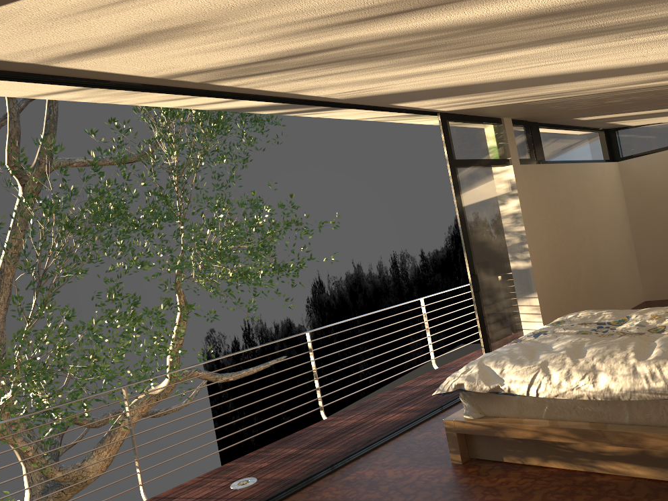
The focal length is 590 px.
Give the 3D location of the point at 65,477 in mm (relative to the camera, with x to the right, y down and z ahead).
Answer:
(-4279, 3623, 9879)

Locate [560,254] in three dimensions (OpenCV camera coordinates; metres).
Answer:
(2.50, 0.05, 6.42)

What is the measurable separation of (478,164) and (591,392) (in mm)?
3056

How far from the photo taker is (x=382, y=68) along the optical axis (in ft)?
10.7

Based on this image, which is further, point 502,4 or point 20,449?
point 20,449

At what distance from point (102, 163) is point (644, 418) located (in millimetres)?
11131

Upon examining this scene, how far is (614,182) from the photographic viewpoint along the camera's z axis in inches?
309

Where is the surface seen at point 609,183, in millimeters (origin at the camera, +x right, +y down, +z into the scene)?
(3699, -906, 7721)

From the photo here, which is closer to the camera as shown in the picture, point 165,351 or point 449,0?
point 449,0

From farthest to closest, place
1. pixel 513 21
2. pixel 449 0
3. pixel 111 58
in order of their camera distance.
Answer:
pixel 111 58
pixel 513 21
pixel 449 0

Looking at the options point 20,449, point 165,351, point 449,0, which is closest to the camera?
point 449,0

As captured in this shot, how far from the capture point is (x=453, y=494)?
10.3 feet

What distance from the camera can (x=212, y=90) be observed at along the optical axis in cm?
364

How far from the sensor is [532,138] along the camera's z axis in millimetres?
6495

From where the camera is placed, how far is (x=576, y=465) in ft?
10.1

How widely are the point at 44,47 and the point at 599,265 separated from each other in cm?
649

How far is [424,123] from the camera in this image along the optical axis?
625 cm

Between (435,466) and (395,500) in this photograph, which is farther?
(435,466)

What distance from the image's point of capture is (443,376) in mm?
5882

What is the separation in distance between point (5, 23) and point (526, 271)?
4990 mm

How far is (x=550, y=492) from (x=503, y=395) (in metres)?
0.60

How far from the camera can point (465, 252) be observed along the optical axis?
5.24m

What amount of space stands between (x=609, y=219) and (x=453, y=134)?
3.39 metres
